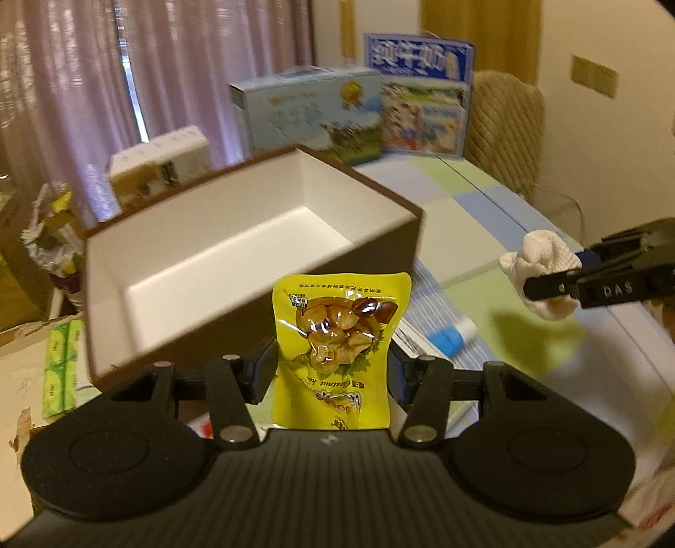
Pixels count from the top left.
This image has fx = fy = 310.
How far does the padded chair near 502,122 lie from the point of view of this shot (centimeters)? about 75 centimeters
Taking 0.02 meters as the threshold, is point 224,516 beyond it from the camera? yep
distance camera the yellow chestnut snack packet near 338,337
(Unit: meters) about 0.14 meters
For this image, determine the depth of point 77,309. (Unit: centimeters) about 88 centimeters
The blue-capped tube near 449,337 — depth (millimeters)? about 304 millimeters
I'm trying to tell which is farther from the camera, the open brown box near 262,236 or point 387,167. point 387,167
